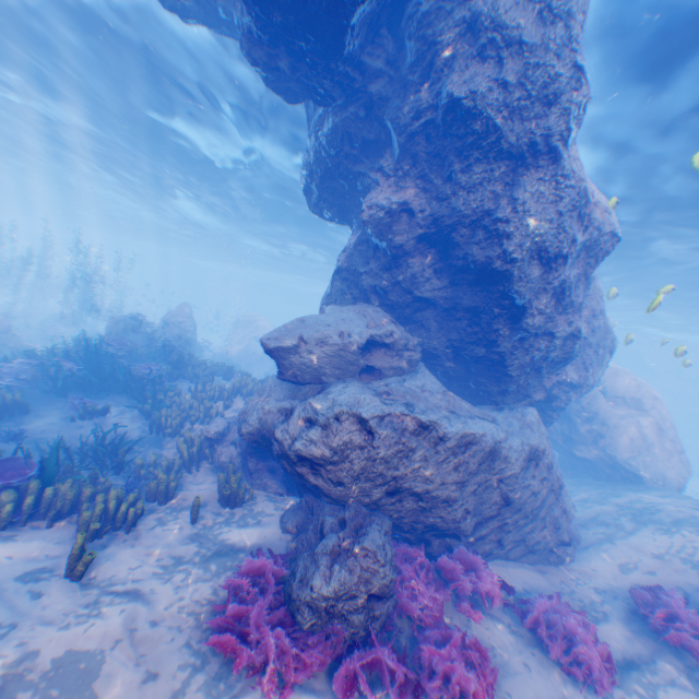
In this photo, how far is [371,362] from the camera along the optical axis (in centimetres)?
905

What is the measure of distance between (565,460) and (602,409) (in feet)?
9.81

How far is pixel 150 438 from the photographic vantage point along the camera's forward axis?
10.3 metres

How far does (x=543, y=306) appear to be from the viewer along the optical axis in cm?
810

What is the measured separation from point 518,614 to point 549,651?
0.67 meters

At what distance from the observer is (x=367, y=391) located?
777 centimetres

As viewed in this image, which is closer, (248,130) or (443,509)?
(443,509)

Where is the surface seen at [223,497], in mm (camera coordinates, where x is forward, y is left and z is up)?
(7926, 2861, -3356)

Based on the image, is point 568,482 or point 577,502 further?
point 568,482

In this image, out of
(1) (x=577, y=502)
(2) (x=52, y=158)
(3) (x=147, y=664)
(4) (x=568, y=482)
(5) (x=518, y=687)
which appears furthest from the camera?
(2) (x=52, y=158)

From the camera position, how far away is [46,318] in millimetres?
29500

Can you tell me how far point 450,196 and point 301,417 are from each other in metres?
5.95

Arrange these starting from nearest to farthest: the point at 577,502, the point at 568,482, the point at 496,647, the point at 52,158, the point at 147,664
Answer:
the point at 147,664 → the point at 496,647 → the point at 577,502 → the point at 568,482 → the point at 52,158

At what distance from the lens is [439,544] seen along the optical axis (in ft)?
24.3

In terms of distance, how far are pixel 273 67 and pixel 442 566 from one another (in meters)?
11.0

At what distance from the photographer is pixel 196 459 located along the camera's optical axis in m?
9.30

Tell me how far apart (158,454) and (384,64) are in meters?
11.2

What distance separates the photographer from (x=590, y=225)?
8188 mm

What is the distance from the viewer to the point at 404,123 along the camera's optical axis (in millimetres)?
8016

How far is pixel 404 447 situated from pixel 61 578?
5.71 m

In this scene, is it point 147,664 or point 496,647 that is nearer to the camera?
point 147,664

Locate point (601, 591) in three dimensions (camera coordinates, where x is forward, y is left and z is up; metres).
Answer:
(7.85, -5.66, -5.43)

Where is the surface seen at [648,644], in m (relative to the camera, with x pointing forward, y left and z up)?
(6.59, -5.64, -5.57)
